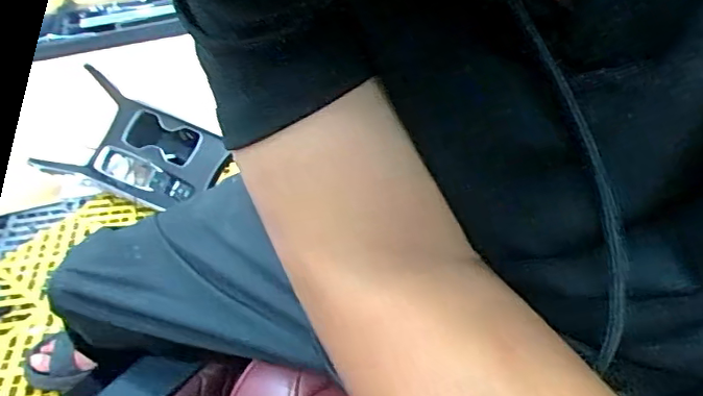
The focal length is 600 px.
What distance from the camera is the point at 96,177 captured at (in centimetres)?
145.5

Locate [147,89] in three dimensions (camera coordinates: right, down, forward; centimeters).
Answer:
(-52.6, -28.1, 154.2)

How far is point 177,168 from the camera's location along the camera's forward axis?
1413 mm

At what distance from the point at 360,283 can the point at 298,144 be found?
61 mm

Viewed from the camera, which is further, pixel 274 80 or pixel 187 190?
pixel 187 190

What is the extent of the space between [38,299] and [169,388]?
75.8 cm

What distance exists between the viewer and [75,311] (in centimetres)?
58.8

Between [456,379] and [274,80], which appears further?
[274,80]

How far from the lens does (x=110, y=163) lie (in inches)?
57.49

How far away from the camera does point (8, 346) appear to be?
114.3cm

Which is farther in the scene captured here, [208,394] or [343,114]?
[208,394]

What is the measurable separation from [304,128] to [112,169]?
1333 millimetres

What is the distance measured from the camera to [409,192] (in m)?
0.240

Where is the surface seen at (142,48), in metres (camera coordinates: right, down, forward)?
(-0.593, -0.424, 1.694)

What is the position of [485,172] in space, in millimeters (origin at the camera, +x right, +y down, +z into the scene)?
(55, -10, 243)

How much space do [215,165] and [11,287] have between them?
0.495 m

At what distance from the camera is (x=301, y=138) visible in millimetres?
239

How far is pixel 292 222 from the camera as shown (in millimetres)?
251

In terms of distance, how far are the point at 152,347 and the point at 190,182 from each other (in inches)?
28.35

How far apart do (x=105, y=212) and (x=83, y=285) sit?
2.790ft

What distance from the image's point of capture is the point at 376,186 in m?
0.236

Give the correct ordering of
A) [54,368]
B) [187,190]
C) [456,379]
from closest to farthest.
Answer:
[456,379]
[54,368]
[187,190]

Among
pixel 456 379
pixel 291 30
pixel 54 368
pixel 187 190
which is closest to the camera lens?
pixel 456 379
